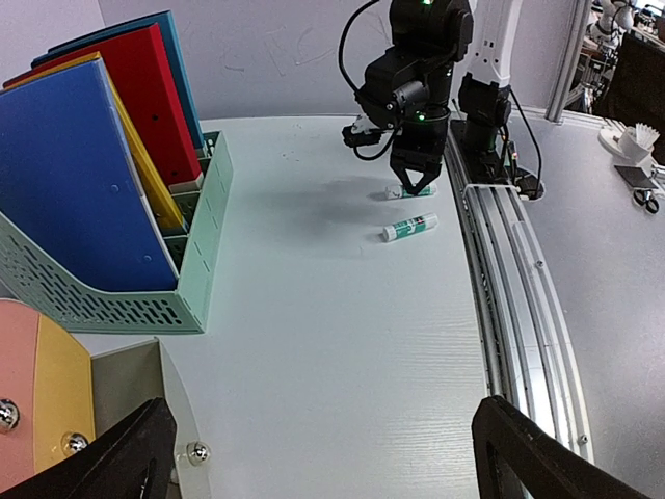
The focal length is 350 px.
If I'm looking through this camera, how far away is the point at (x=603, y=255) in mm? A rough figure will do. 436
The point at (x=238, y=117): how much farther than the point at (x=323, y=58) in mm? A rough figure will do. 114
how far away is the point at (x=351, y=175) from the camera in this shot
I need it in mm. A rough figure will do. 594
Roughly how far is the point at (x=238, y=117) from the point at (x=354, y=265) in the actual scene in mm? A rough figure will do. 531
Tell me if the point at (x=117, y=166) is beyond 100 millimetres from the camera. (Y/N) Y.
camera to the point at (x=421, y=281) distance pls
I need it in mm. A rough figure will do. 443
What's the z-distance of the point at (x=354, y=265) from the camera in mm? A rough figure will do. 467
